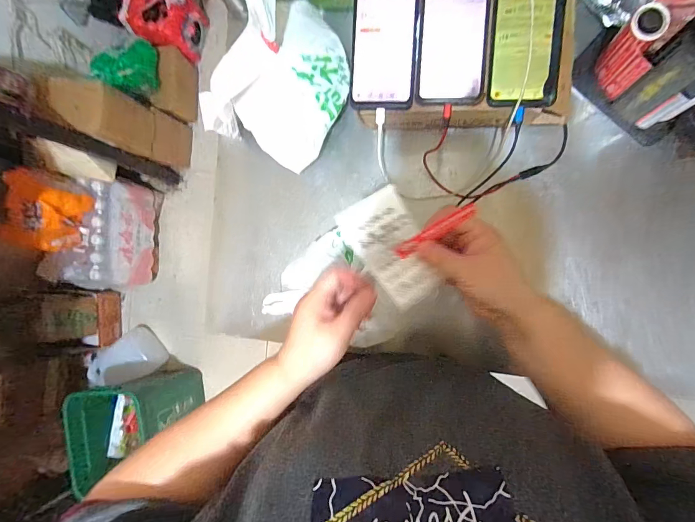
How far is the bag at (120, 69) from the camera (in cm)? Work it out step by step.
Edges: (89, 69), (158, 69)
True size ≈ 22.8 cm
Size in the image = 158 - 89 = 69 px
Focal length ≈ 360 px
Distance from the camera = focal length × true size / size in the image = 360 × 22.8 / 69 = 119.0 cm
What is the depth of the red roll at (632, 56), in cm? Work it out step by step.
Edges: (669, 10), (600, 88)
True size ≈ 12.6 cm
Size in the image = √((669 - 600)² + (88 - 10)²) = 104 px
Distance from the camera = focal length × true size / size in the image = 360 × 12.6 / 104 = 43.6 cm
